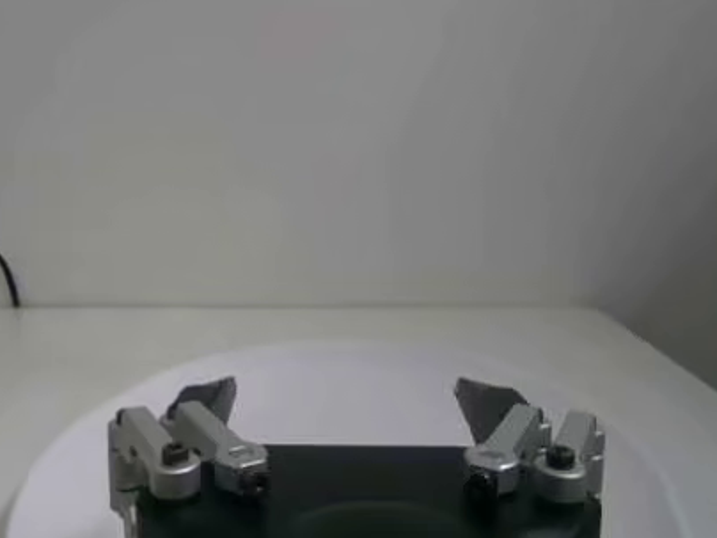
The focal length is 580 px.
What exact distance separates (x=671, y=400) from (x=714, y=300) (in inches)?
10.55

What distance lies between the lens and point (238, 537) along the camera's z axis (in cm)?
12.6

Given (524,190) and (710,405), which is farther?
(524,190)

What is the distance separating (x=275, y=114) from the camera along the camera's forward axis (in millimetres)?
575

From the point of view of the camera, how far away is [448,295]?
0.64 m

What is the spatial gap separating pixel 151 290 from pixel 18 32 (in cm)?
29.1

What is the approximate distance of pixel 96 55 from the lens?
55.6cm

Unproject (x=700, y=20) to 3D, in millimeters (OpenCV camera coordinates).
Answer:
(326, -239, 569)

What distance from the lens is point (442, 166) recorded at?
59.6 centimetres

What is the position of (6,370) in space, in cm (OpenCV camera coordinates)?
(-29.2, 8.4, 46.2)

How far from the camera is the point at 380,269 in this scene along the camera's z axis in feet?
2.04

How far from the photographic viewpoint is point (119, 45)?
1.817 ft

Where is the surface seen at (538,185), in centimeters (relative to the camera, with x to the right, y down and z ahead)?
(18.3, -8.6, 60.7)

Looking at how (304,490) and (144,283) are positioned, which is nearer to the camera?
(304,490)

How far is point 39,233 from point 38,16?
0.22m

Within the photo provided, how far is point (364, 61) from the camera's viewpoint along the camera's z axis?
0.56 m

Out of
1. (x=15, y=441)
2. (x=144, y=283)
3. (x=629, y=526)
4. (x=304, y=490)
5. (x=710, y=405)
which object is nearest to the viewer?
(x=304, y=490)

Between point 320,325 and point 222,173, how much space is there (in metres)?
0.18

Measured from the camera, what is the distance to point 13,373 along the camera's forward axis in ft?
1.50

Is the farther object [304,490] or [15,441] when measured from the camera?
[15,441]

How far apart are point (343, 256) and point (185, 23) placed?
281 millimetres

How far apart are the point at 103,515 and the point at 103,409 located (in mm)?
83

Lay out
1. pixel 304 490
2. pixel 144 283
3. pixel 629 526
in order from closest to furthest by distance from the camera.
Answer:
pixel 304 490
pixel 629 526
pixel 144 283
